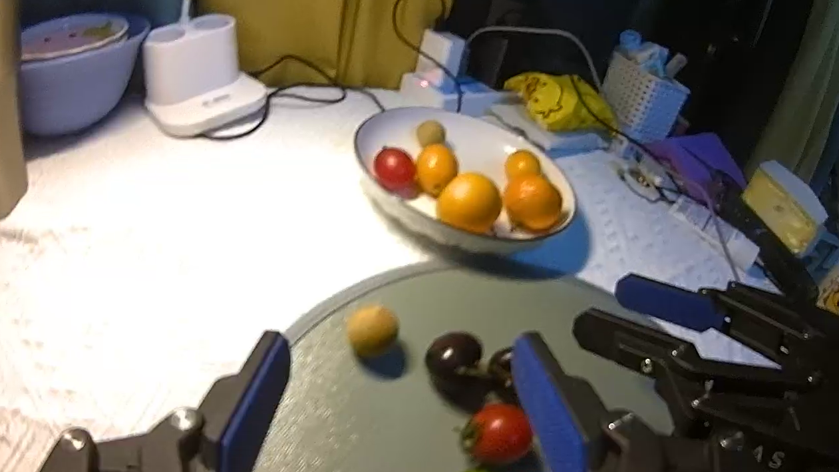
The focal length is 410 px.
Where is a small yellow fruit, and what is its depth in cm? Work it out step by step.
Pixel: (373, 325)
Edges: (347, 336), (398, 325)
Span in pixels = sqrt((398 - 347)**2 + (336 - 325)**2) = 52 px
Actual span ~ 2.4 cm
Distance from the camera = focal length * actual span / span in pixels = 410 * 2.4 / 52 = 18.9 cm
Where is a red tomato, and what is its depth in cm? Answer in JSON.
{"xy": [499, 436], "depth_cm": 14.4}
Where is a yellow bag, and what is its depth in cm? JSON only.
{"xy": [554, 102], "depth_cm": 41.1}
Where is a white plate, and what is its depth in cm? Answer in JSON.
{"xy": [480, 144], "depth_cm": 36.7}
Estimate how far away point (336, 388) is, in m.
0.17
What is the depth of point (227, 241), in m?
0.23
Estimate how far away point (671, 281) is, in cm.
29.8
